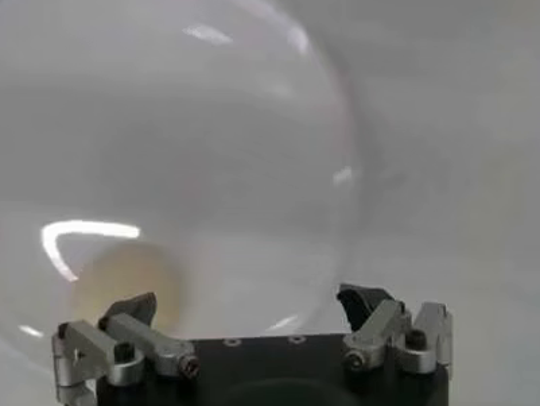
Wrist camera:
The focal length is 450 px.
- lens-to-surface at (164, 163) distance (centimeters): 34.2
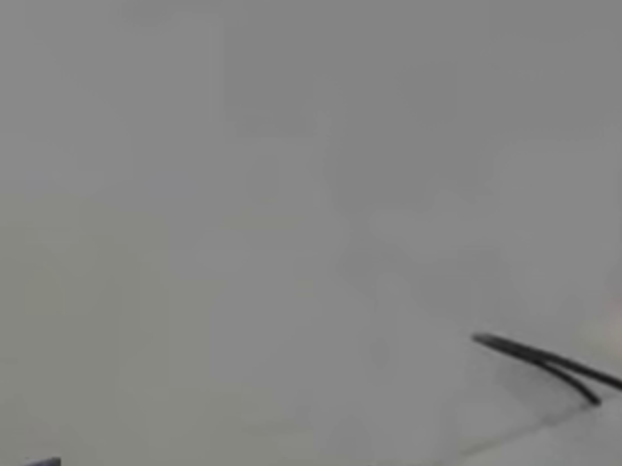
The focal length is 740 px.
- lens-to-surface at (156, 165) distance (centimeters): 62.7
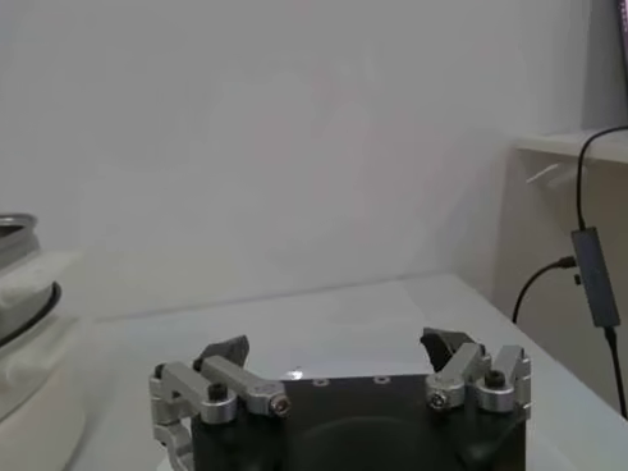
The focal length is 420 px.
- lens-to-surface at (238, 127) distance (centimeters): 65.3
